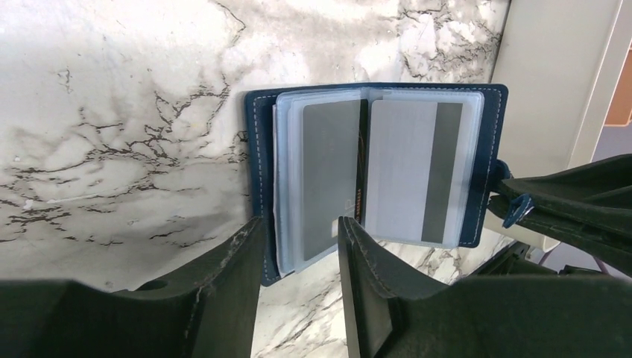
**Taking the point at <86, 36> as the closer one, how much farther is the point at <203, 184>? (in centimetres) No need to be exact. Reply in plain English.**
Seen from the camera, the point at <203, 184> lies further off than the point at <86, 36> by about 4 cm.

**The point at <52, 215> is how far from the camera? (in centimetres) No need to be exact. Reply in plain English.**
From the viewpoint of this photo, the point at <52, 215> is 11 cm away.

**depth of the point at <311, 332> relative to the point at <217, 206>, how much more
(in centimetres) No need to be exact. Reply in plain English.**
Relative to the camera, the point at <311, 332> is deeper than the point at <217, 206> by 7 cm.

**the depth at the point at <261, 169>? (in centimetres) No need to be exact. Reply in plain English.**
The point at <261, 169> lies at roughly 15 cm from the camera.

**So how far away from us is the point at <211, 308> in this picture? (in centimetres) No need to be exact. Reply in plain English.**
Along the camera's viewing axis, the point at <211, 308> is 7 cm out.

